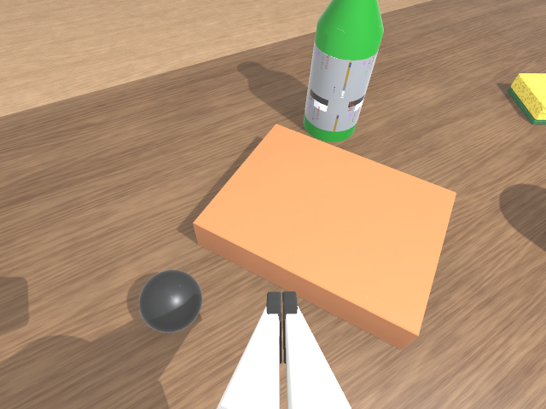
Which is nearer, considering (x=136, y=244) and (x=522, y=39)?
(x=136, y=244)

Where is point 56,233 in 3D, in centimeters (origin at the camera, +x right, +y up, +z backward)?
(-18.6, -2.5, -29.5)

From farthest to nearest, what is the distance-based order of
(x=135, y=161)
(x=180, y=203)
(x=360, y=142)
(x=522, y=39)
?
(x=522, y=39)
(x=360, y=142)
(x=135, y=161)
(x=180, y=203)

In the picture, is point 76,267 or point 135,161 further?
point 135,161

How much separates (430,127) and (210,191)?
0.876 ft

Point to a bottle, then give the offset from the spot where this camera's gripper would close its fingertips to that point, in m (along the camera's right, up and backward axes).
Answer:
(341, 67), offset (0.058, 0.172, -0.152)

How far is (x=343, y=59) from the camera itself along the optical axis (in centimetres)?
30.3

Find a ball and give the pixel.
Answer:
(170, 301)

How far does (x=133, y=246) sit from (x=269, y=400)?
0.236 metres

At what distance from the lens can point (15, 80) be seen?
1879 millimetres

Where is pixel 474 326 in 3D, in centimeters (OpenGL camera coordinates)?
(15.3, -9.3, -26.0)

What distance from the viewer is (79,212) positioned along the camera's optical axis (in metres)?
0.308

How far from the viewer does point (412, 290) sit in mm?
239

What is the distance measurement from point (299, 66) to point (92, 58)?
2.044 meters

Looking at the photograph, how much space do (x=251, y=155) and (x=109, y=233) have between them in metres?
0.141

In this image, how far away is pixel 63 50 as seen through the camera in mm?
2081

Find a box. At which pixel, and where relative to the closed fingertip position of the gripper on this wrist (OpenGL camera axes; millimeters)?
(333, 231), offset (43, 28, -110)

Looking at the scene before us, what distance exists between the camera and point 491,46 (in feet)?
1.727

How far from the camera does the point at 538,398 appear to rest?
23.2 cm

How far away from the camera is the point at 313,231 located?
266 millimetres
